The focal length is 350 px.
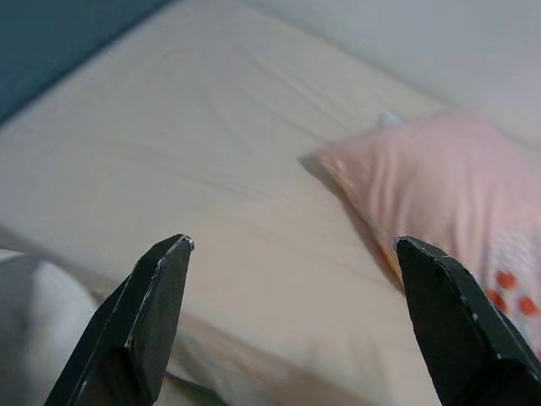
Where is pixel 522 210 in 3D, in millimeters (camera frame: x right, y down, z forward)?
(349, 11, 480)

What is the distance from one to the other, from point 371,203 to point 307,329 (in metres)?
0.218

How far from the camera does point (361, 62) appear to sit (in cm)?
95.4

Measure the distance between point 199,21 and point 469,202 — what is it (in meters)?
0.743

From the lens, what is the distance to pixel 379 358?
468mm

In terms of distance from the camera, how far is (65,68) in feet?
1.997

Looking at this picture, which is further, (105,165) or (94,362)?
(105,165)

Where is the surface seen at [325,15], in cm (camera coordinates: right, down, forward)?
(14.1, -50.2, 92.3)

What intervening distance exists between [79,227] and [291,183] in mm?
335

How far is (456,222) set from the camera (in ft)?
1.552

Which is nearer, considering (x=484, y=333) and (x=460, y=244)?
(x=484, y=333)

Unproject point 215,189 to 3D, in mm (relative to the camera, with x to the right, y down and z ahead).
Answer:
(-93, -22, 561)

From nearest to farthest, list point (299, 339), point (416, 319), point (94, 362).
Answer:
point (94, 362) → point (416, 319) → point (299, 339)

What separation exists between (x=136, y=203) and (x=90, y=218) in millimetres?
64

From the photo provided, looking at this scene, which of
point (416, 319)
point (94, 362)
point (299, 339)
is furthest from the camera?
point (299, 339)

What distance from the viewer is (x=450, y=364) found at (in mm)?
78

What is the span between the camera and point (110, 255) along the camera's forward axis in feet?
1.535

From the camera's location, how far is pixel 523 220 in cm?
47.1

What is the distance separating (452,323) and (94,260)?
48.2 cm

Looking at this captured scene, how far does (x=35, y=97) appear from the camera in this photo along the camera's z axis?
0.573m

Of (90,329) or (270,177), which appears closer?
(90,329)

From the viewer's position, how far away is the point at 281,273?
0.501m

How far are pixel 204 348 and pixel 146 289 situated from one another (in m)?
0.429
